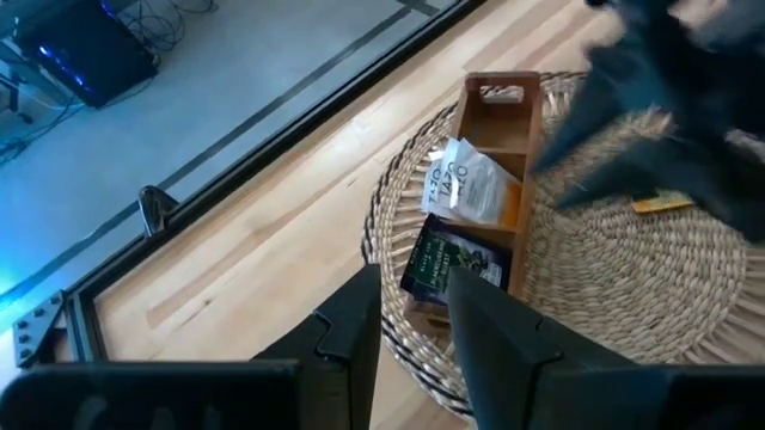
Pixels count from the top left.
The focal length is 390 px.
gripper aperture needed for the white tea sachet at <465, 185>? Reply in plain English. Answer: Roughly 70 millimeters.
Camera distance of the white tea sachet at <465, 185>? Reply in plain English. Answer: Its depth is about 301 millimeters.
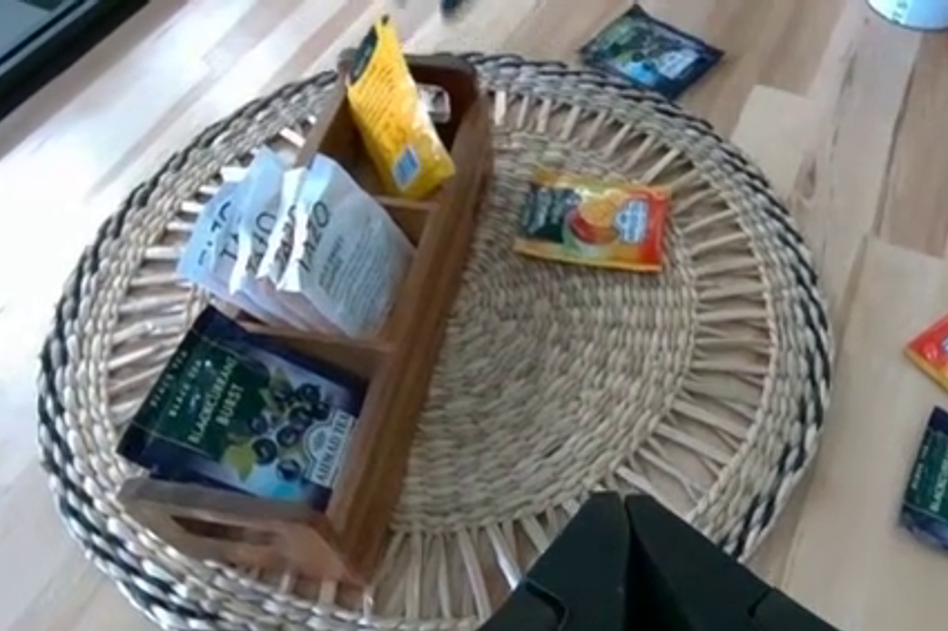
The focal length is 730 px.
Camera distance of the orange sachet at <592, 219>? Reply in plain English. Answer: Its depth is about 382 millimeters.
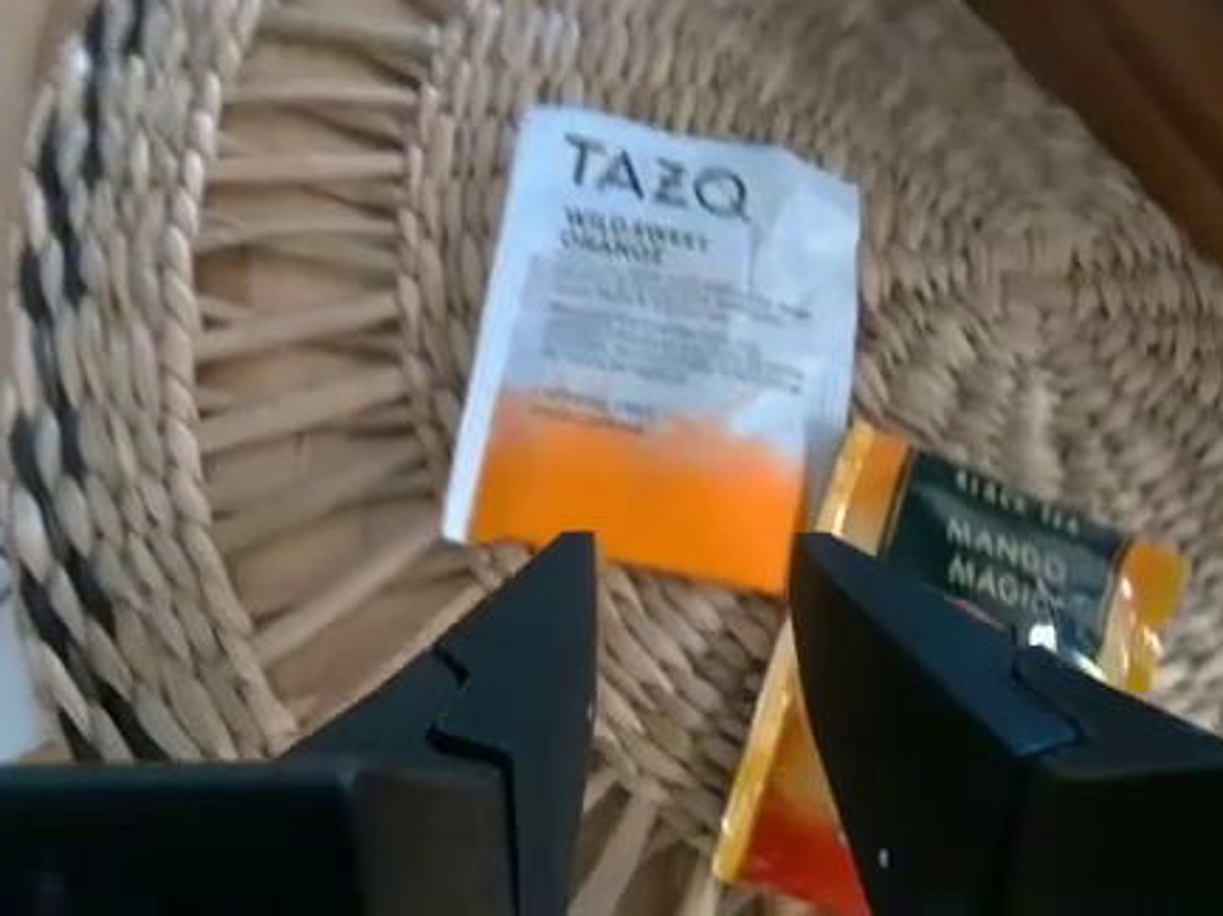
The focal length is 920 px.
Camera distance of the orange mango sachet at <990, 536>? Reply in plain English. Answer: Its depth is about 155 millimeters.
